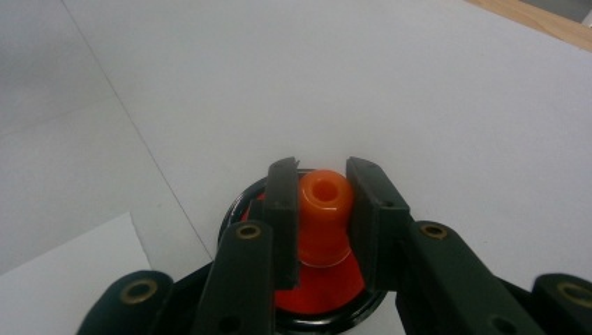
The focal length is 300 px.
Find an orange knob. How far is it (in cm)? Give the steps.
Pixel: (326, 189)
Opposite edges: (326, 170), (326, 265)
Apparent size = 265 − 170 = 95 px
Actual size ≈ 3.0 cm
Depth = focal length × actual size ÷ apparent size = 300 × 3.0 ÷ 95 = 9.5 cm
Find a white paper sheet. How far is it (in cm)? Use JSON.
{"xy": [52, 289], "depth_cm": 11.8}
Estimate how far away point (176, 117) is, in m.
0.178
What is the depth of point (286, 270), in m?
0.077
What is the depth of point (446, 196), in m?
0.147
